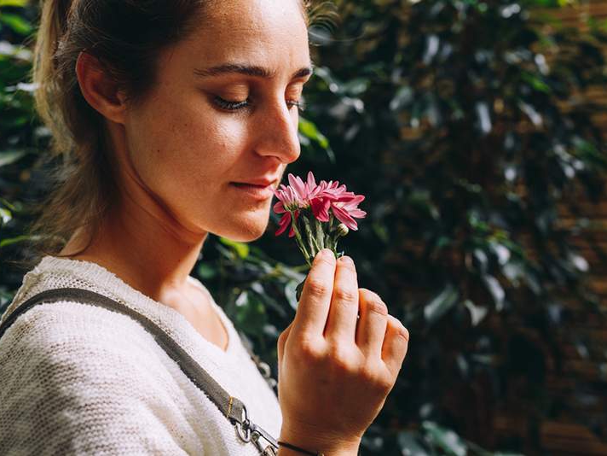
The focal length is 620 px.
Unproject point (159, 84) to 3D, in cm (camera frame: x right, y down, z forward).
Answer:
(-15, -15, 67)

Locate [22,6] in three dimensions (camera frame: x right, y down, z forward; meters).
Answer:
(-0.65, -0.51, 1.44)

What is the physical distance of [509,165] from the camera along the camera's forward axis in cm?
162

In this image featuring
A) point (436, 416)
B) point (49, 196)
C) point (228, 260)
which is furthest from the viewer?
point (436, 416)

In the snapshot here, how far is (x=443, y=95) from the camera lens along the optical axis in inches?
68.2

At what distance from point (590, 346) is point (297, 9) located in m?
1.41

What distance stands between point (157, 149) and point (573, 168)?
1.32m

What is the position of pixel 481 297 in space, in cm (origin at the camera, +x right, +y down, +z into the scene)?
(49, 19, 169)

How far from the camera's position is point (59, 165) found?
3.41 ft

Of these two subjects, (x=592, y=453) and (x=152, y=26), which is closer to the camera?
(x=152, y=26)

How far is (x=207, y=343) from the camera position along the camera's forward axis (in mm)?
737

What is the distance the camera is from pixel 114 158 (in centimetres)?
77

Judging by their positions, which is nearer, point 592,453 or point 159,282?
point 159,282

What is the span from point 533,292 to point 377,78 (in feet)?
2.32

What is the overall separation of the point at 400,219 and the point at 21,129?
904 mm

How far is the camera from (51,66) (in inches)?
33.3

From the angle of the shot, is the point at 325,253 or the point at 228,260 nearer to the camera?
the point at 325,253

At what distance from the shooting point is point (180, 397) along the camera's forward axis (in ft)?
2.02

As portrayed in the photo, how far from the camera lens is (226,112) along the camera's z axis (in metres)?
0.66

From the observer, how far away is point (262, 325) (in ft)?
3.25

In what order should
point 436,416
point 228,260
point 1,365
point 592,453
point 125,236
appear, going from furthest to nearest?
1. point 592,453
2. point 436,416
3. point 228,260
4. point 125,236
5. point 1,365

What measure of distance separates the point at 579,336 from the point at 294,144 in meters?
1.32

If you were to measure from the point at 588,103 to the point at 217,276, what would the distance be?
1220 millimetres
